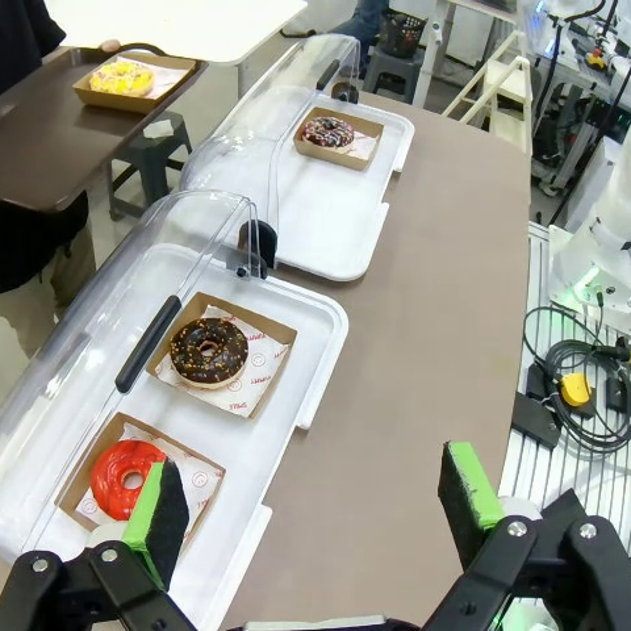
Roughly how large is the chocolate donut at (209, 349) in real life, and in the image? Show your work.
Real size: about 9.1 cm
Edge pixels: (171, 353), (247, 353)
Size in pixels = 247 - 171 = 76 px
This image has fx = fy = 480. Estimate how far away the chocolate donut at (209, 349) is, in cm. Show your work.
Depth = focal length * real size / size in pixels = 480 * 9.1 / 76 = 57.5 cm
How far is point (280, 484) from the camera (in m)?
0.510
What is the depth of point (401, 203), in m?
0.766
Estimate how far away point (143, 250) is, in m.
0.472
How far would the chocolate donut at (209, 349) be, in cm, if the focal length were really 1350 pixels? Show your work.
Depth = focal length * real size / size in pixels = 1350 * 9.1 / 76 = 161.6 cm
